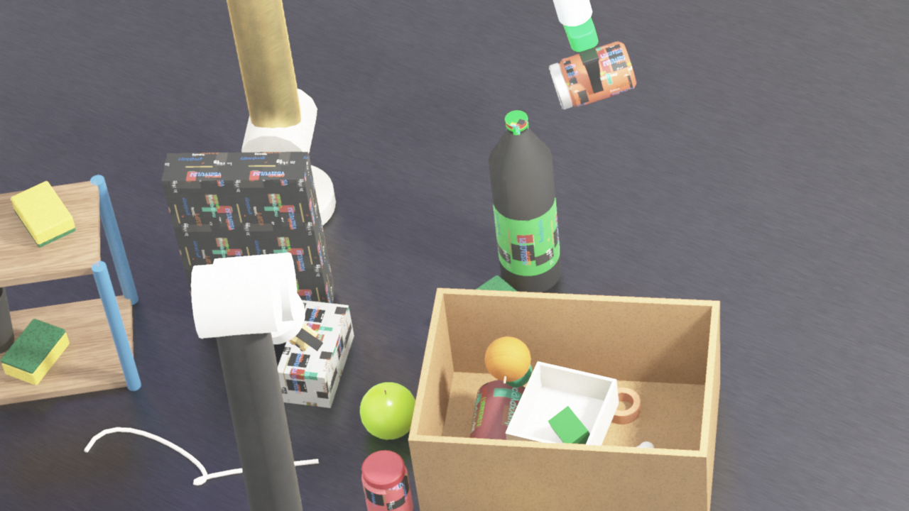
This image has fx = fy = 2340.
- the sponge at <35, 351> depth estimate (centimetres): 332
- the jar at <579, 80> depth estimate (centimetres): 323
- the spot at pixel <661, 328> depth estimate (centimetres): 315
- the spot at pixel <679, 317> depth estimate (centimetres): 313
